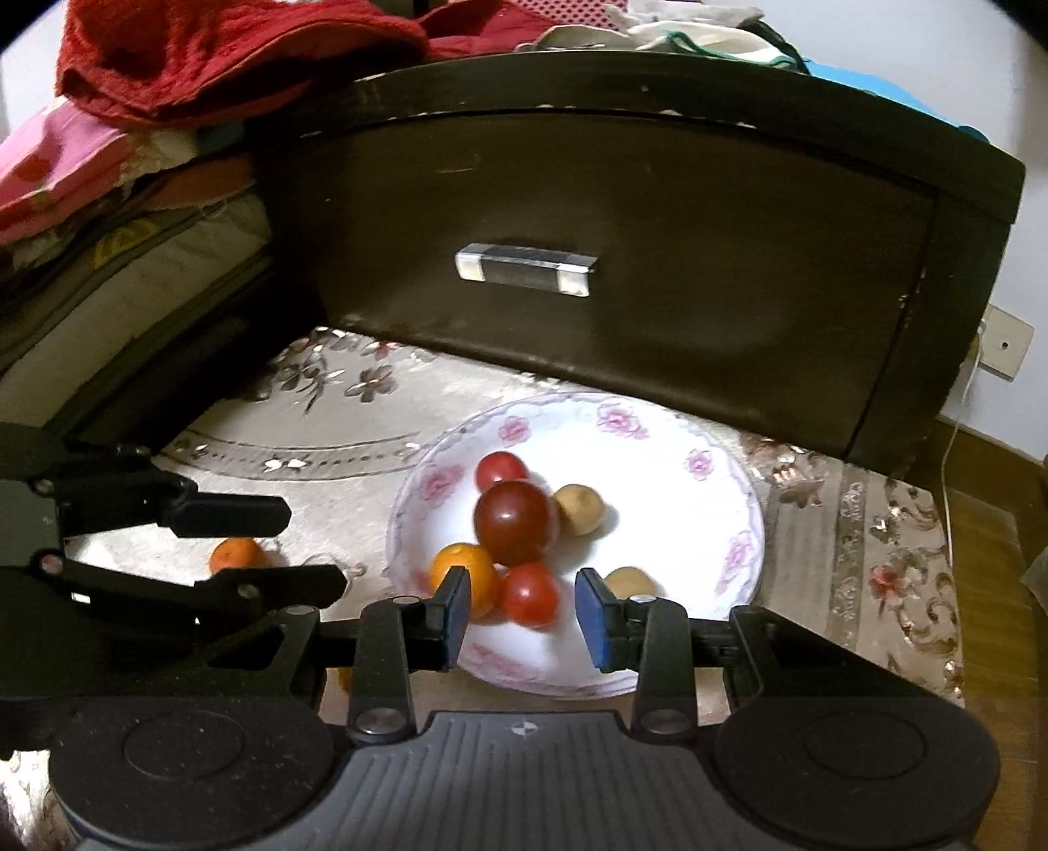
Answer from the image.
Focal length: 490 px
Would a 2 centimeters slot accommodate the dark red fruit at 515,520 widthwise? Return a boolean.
false
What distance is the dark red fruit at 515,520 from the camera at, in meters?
about 0.210 meters
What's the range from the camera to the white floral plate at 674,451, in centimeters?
about 26.4 centimeters
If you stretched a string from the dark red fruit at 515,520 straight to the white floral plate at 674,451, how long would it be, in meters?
about 0.108 meters
